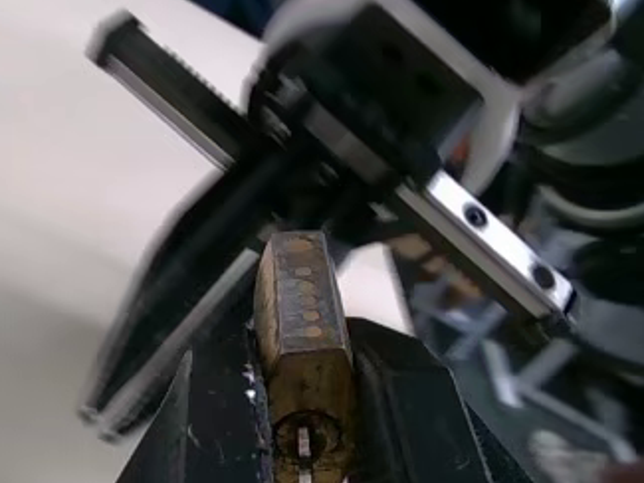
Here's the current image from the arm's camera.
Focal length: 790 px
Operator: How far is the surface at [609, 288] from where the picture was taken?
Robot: 33.2 cm.
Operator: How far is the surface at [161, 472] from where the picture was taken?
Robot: 6.7 cm.
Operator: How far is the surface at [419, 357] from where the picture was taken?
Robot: 8.3 cm.
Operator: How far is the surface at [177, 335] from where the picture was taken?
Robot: 12.5 cm.
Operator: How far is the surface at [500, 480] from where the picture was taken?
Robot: 7.0 cm.
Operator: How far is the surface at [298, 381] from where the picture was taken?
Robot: 8.6 cm.
